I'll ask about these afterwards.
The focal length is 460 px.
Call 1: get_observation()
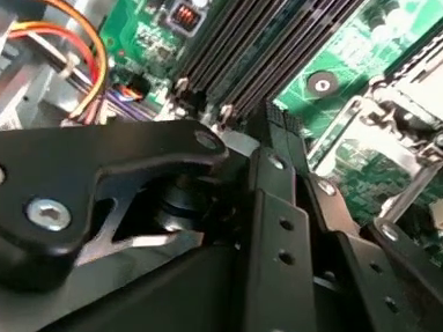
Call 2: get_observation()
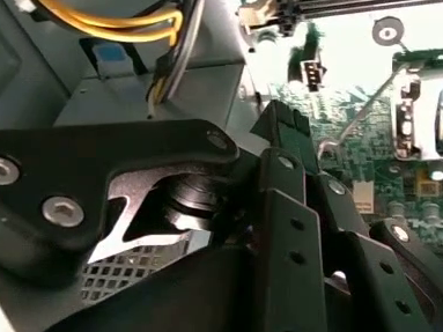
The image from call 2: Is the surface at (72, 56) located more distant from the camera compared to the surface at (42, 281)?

Yes.

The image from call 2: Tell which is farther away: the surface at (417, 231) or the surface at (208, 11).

surface at (417, 231)

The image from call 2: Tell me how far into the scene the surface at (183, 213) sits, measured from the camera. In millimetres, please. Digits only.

115

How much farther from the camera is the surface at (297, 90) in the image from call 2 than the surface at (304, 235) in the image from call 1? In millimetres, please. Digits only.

97

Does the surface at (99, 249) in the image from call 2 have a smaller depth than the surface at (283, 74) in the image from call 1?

Yes.

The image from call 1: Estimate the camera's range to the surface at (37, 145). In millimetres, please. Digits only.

87

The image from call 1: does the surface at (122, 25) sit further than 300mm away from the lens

No.

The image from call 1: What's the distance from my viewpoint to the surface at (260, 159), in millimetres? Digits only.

124

